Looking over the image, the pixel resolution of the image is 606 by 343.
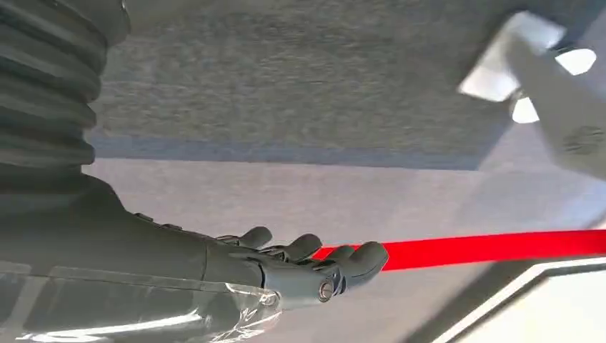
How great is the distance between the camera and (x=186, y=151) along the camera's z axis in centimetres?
124.4

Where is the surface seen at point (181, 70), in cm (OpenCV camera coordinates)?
(-41.1, -34.8, 103.5)

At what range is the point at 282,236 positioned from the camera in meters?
1.738

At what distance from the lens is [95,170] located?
120.8 cm

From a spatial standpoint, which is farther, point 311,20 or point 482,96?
point 482,96

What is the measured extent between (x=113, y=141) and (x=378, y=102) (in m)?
1.053

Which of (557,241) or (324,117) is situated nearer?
(557,241)

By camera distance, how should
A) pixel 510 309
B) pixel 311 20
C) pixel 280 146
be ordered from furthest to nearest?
pixel 510 309, pixel 280 146, pixel 311 20

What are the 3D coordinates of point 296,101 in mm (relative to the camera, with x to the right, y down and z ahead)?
(-26, -281, 1209)

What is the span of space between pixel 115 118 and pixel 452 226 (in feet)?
6.821

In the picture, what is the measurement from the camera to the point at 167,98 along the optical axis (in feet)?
3.570

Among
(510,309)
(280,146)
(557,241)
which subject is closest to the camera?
(557,241)

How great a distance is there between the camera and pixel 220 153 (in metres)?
1.285

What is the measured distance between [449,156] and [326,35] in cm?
97.9

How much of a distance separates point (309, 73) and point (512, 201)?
1.779 m

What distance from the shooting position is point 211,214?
149.3cm

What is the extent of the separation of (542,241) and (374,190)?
3.712 ft

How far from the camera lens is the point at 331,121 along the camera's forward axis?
51.55 inches

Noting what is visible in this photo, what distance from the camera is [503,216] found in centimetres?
220.5

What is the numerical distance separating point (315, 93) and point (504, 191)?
1.540 metres

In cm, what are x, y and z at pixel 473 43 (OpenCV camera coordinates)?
(66.9, -51.2, 120.8)

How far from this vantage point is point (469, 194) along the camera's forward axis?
192.3cm

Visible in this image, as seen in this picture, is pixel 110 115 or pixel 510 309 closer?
pixel 110 115
